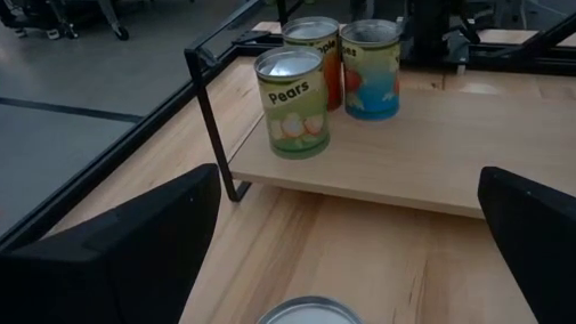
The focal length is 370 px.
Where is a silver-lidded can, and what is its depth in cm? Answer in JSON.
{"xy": [318, 306], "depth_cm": 20.5}
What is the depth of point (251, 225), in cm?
37.7
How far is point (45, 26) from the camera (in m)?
3.537
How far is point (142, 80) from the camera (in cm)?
263.2
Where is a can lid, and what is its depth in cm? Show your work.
Location: (291, 61)
Endpoints: (256, 62), (321, 62)
Span in the image = 321 − 256 = 65 px
True span ≈ 6.5 cm
Depth = focal length × true span / span in the image = 370 × 6.5 / 65 = 37.0 cm
